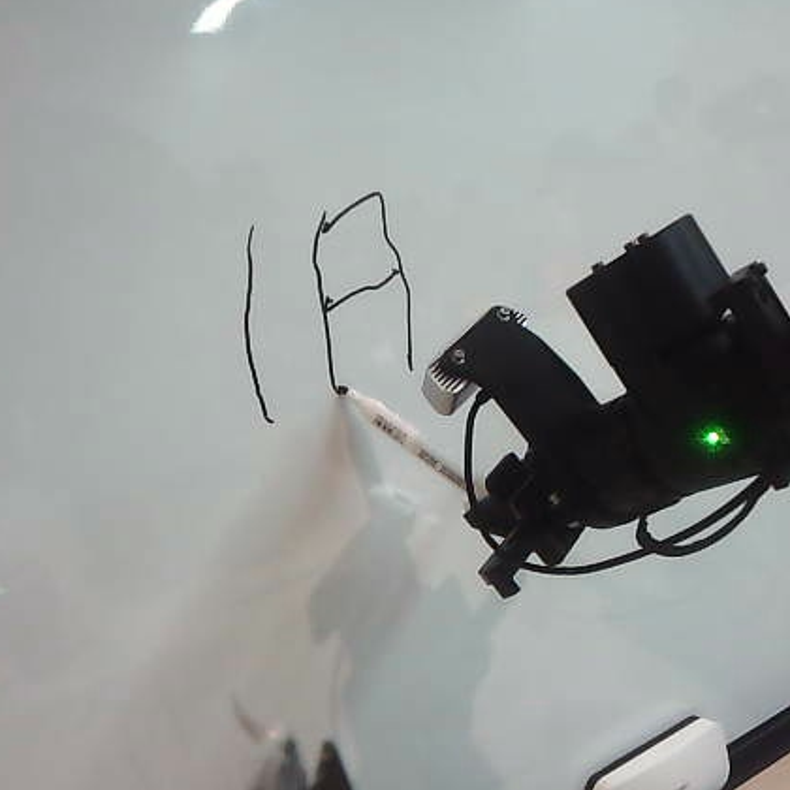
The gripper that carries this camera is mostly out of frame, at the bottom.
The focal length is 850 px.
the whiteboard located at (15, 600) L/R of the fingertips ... Left.
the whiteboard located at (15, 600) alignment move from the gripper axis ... Left 204 mm and down 241 mm.
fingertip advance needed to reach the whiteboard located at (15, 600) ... 313 mm.
